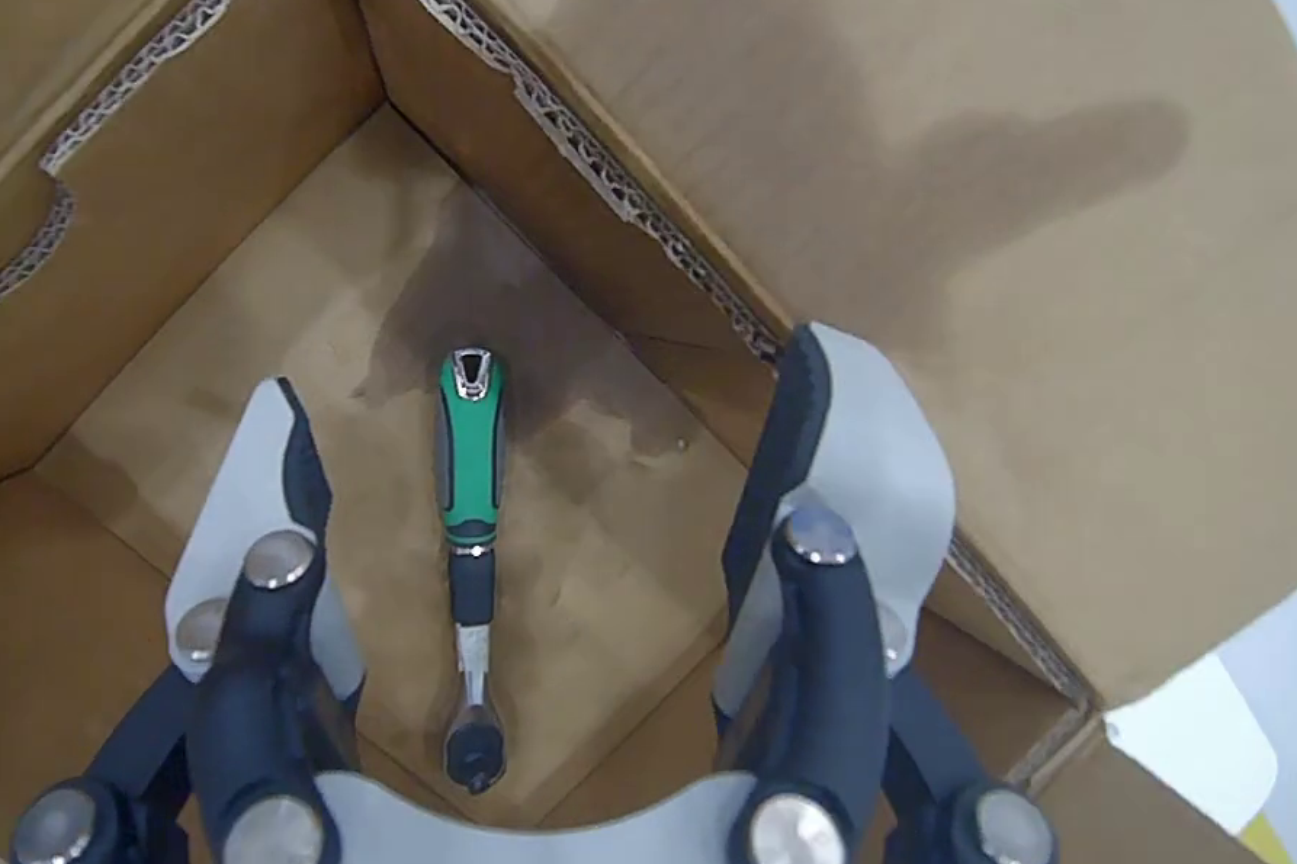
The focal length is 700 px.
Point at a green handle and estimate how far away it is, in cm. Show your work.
Pixel: (465, 459)
Edges: (469, 347), (469, 546)
Size in the image = 546 - 347 = 199 px
Real size ~ 8.3 cm
Depth = focal length * real size / size in the image = 700 * 8.3 / 199 = 29.2 cm
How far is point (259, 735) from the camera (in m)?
0.069
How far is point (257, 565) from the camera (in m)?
0.089
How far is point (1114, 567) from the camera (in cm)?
17.4
